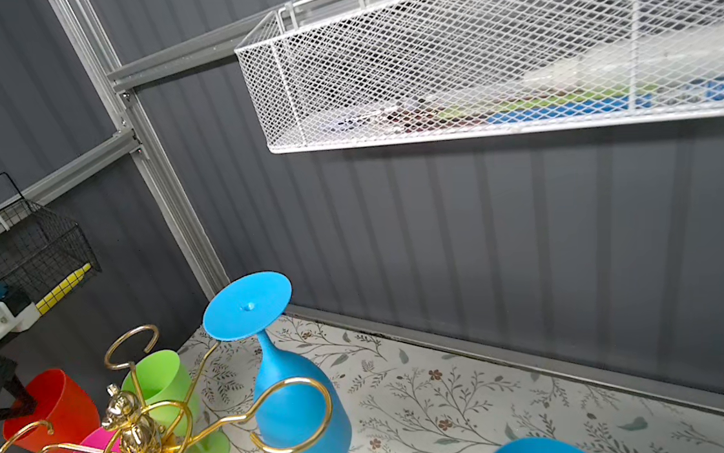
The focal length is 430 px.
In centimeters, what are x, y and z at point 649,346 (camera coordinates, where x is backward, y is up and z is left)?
(-55.4, -13.1, -31.9)

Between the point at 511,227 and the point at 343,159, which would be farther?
the point at 343,159

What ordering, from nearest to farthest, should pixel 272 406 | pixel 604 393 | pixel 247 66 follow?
pixel 272 406
pixel 247 66
pixel 604 393

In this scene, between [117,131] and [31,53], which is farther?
[117,131]

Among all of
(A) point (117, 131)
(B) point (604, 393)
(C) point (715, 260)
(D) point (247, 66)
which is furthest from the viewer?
(A) point (117, 131)

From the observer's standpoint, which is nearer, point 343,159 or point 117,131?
point 343,159

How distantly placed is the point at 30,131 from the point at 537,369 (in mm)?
823

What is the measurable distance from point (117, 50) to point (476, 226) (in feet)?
2.116

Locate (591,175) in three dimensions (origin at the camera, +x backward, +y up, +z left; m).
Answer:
(-0.478, 0.045, -0.218)

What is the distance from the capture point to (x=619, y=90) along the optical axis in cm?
32.1

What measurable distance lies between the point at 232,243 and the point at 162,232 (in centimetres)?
14.8

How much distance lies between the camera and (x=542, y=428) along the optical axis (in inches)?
20.78

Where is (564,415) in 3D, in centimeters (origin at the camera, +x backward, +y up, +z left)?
(-53.6, -20.5, -22.6)

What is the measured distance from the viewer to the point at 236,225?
823 mm

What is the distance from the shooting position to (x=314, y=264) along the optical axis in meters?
0.773

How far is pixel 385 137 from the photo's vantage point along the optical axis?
0.403m

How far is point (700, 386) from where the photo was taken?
21.72 inches

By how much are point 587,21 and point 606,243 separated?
0.266 metres

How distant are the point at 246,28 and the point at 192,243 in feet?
1.600

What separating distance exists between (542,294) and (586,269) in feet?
0.209

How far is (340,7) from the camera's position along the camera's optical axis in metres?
0.473

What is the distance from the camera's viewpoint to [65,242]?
0.662 m

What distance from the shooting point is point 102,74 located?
2.355 ft
